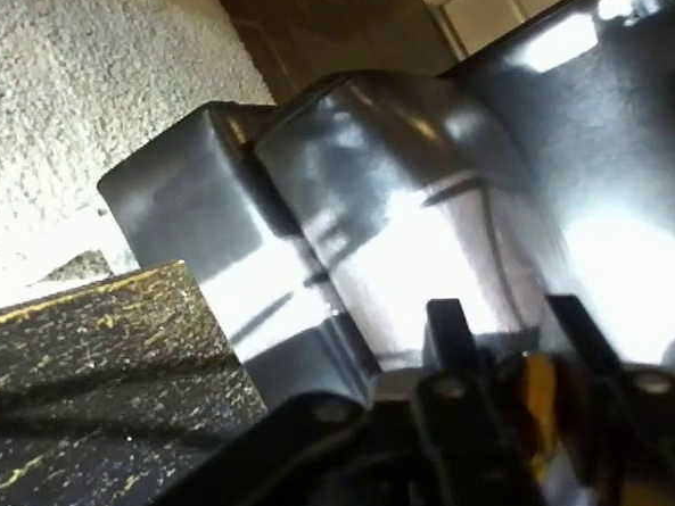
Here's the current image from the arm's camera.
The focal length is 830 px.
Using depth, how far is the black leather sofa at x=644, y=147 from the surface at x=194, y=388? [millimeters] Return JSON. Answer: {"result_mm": 957}
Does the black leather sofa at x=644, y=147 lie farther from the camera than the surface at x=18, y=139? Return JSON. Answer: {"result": true}
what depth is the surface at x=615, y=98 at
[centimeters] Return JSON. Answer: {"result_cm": 111.4}
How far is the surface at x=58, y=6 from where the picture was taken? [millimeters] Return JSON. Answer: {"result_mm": 1077}
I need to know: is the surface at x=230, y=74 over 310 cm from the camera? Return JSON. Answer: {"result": false}
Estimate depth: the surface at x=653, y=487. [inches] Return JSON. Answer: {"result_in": 4.2}
